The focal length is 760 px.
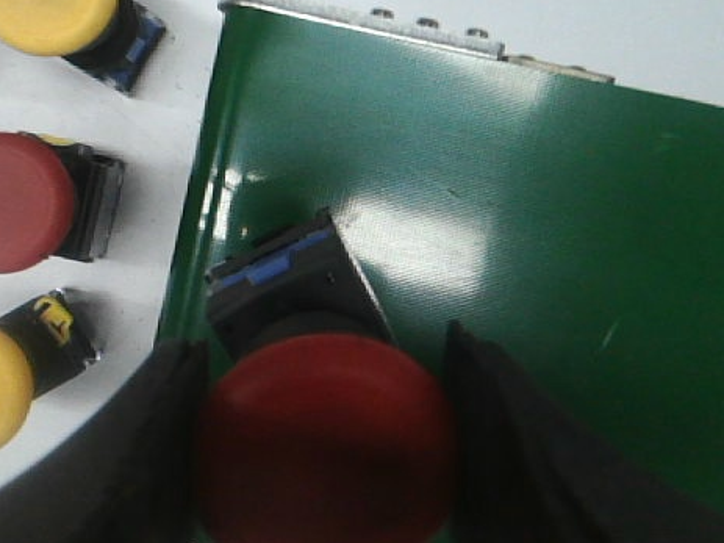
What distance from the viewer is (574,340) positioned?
0.221m

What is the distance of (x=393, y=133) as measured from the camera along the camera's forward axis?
212 mm

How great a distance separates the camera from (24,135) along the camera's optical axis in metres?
0.216

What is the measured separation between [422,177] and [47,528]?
0.159 meters

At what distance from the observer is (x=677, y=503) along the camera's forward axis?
0.260 ft

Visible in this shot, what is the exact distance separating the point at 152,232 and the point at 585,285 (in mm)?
152

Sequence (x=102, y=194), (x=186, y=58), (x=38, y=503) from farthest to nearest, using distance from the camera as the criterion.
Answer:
(x=186, y=58) > (x=102, y=194) > (x=38, y=503)

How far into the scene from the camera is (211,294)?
15.1 cm

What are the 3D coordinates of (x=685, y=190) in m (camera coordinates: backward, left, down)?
(-0.220, -0.090, -0.023)

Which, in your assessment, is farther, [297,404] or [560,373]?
[560,373]

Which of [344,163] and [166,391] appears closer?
[166,391]

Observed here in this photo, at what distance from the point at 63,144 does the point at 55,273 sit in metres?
0.060

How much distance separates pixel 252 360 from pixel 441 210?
0.116 metres

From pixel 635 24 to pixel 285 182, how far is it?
0.159 metres

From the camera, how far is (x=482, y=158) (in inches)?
8.44

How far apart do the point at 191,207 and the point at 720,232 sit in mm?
148

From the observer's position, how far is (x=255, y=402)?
4.18 inches

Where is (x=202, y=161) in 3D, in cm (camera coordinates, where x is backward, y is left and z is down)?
(-21.1, 4.5, -3.1)

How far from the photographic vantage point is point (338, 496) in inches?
4.19

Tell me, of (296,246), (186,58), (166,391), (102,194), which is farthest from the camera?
(186,58)

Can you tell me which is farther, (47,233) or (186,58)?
(186,58)

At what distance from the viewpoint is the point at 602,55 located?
285 millimetres

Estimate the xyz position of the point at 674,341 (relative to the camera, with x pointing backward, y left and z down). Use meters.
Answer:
(-0.223, -0.087, 0.019)
